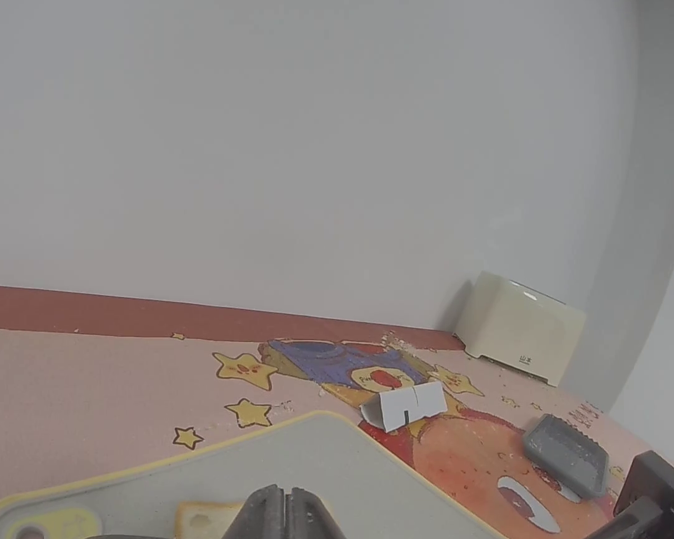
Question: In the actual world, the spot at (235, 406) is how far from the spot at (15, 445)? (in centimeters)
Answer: around 15.6 cm

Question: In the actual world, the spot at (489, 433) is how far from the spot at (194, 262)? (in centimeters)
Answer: around 40.9 cm

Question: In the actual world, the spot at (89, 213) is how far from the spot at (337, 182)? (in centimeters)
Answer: around 33.3 cm

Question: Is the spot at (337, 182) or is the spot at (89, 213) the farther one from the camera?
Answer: the spot at (337, 182)

